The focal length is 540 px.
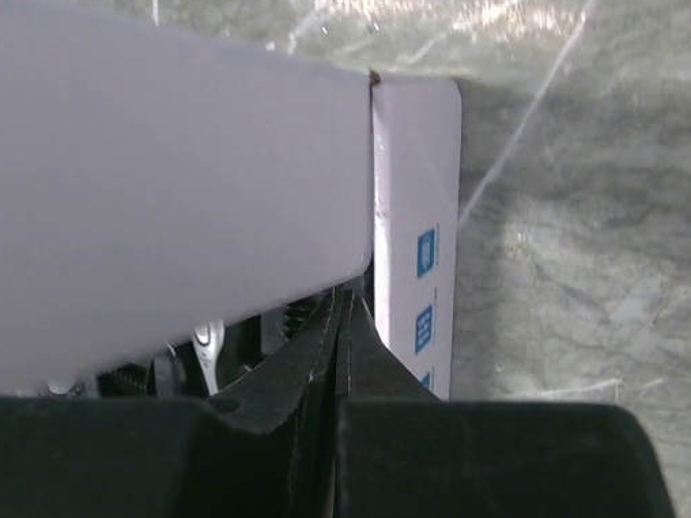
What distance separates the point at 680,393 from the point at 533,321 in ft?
0.183

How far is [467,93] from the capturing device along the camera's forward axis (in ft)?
0.653

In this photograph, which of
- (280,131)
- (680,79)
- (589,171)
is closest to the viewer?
(280,131)

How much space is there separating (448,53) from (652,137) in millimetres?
78

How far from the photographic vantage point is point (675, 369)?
0.612 feet

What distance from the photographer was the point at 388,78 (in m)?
0.153

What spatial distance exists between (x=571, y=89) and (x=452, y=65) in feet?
0.148

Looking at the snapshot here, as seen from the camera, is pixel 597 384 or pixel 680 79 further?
pixel 597 384

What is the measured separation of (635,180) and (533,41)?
59 millimetres

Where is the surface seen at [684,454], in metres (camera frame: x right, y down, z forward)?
(0.124, 0.072, 0.193)

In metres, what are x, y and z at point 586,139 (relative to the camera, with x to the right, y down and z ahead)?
(0.084, -0.041, 0.181)

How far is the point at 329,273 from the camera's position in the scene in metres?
0.147

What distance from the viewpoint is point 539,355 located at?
213 millimetres

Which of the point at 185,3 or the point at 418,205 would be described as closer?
the point at 418,205

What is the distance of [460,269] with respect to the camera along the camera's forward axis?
0.222 meters

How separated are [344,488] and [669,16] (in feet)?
0.603

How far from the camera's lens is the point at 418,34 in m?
0.203

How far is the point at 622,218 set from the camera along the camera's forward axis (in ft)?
0.597

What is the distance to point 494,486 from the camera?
31mm

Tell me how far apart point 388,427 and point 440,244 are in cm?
17.3

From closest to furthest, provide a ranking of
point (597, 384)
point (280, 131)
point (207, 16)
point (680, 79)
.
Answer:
point (280, 131) < point (680, 79) < point (597, 384) < point (207, 16)

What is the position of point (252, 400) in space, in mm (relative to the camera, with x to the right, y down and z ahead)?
(-13, 20, 78)

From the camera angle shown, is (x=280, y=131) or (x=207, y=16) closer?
(x=280, y=131)
